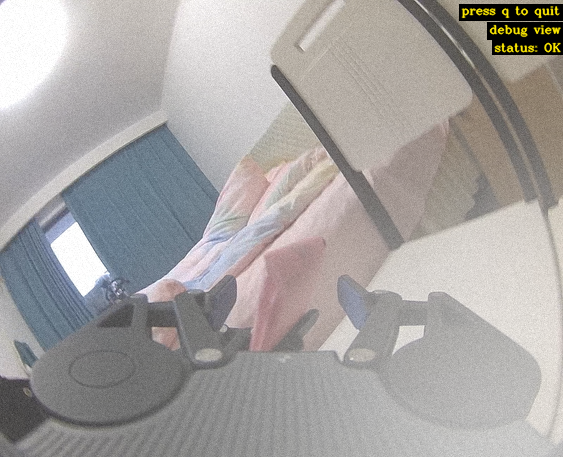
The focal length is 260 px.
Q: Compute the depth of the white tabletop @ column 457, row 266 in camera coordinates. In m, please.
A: Roughly 0.32 meters
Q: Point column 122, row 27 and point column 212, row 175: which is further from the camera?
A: Point column 212, row 175
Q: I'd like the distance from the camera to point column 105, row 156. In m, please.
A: Roughly 2.64 meters
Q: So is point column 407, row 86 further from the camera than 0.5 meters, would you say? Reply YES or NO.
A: NO
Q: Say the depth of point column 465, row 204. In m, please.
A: Roughly 0.76 meters
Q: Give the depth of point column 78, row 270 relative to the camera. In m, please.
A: Roughly 2.29 meters
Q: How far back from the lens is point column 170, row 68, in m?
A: Roughly 2.33 meters
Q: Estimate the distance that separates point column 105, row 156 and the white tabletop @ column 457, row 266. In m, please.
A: Roughly 3.52 meters
